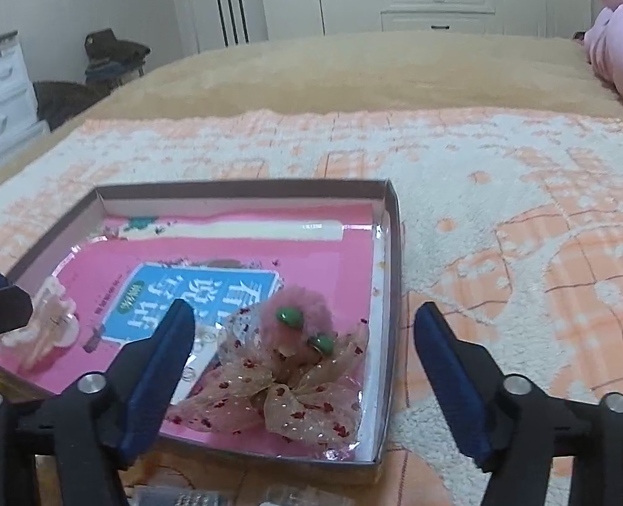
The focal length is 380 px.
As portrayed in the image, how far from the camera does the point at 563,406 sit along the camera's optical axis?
0.069 metres

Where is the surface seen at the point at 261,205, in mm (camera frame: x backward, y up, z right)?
(-331, 42, -44)

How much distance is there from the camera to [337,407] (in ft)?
0.519

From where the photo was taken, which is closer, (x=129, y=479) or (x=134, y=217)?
(x=129, y=479)

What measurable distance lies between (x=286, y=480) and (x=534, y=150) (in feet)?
1.381

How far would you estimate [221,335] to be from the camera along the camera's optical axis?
20.3cm

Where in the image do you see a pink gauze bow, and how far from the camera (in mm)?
(283, 362), 183 mm

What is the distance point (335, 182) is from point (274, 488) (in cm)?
23.5

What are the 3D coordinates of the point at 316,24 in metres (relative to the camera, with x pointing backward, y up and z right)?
(-2.236, 1.533, 0.038)

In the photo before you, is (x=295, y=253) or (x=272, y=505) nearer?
(x=272, y=505)

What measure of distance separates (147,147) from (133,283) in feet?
1.058

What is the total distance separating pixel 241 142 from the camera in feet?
1.576

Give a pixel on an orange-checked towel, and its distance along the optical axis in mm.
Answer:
(587, 300), 209 mm

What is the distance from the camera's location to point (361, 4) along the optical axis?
6.885ft

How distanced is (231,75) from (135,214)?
0.683 meters

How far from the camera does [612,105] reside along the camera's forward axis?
530mm

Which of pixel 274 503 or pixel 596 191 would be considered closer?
pixel 274 503

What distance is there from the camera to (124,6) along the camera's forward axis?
2.121m

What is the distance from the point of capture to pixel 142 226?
350 millimetres
